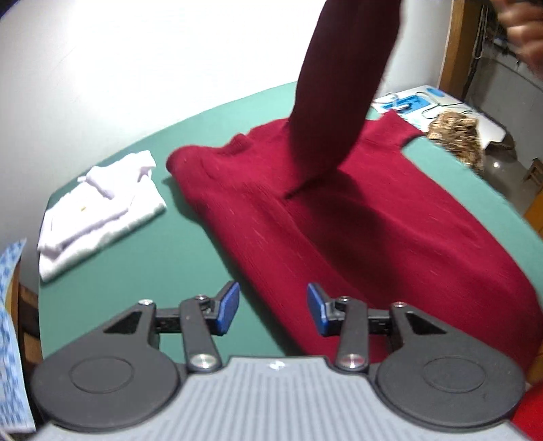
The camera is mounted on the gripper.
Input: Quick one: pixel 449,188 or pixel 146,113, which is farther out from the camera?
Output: Pixel 146,113
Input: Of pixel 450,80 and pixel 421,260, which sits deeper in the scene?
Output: Pixel 450,80
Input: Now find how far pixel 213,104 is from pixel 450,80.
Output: 122.2 cm
